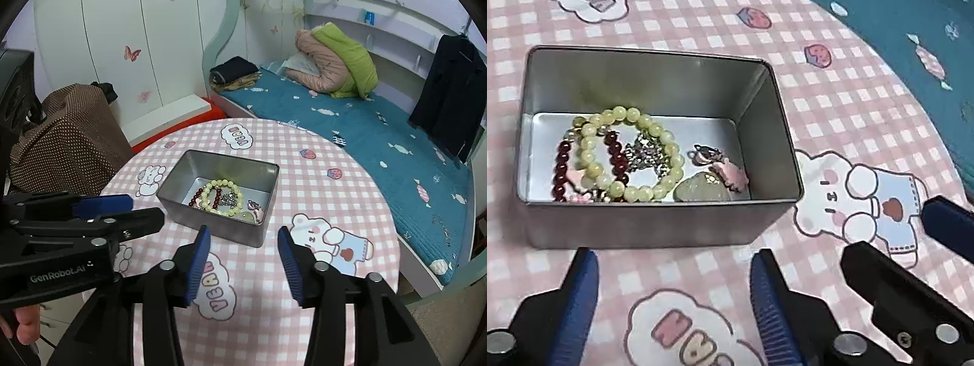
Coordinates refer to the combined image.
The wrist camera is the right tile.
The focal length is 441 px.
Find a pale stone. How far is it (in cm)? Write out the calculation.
Pixel: (702, 187)
Endpoints: (676, 186), (726, 186)
Size in the image = 726 − 676 = 50 px
Real size ≈ 3.2 cm
Depth = focal length × real size / size in the image = 441 × 3.2 / 50 = 28.2 cm
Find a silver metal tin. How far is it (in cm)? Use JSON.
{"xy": [645, 222], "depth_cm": 21.9}
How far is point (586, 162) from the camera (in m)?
0.262
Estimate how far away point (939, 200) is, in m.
0.152
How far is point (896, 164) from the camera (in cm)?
33.5
